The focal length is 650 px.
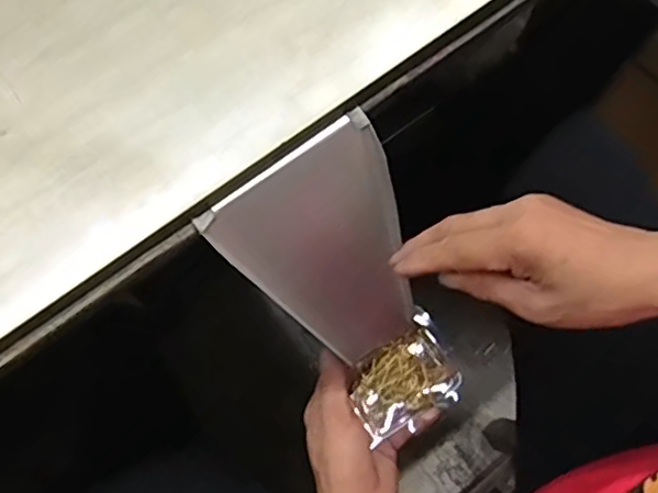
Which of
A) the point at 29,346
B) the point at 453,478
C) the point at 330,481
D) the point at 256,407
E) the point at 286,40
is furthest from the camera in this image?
the point at 453,478

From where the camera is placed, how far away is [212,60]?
377 millimetres

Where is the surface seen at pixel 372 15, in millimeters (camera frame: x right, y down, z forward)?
(26, -138, 386)

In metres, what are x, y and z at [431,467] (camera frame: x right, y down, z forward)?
(0.158, 0.342, 1.016)

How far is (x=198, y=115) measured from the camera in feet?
1.21

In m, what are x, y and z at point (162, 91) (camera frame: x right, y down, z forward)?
(-0.097, -0.090, 0.370)

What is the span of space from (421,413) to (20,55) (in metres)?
0.35

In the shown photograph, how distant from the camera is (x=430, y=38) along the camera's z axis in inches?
15.17

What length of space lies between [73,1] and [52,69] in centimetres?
4.6

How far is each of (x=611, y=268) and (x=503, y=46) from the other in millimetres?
636

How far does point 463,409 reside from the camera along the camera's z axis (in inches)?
40.67

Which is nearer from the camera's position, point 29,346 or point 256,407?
point 29,346

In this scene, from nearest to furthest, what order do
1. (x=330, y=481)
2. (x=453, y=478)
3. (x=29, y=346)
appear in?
1. (x=29, y=346)
2. (x=330, y=481)
3. (x=453, y=478)

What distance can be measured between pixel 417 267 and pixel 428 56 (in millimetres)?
127

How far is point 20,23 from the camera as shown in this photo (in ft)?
1.25

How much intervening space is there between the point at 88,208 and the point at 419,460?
801 mm

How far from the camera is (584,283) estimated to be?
13.16 inches

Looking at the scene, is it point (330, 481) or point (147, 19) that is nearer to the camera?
point (147, 19)

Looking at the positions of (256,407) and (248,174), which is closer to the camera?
(248,174)

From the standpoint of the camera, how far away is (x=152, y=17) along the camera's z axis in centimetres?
38.2

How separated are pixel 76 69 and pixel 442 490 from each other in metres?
0.86

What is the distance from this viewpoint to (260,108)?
0.37 metres

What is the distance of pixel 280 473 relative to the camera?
2.122 ft
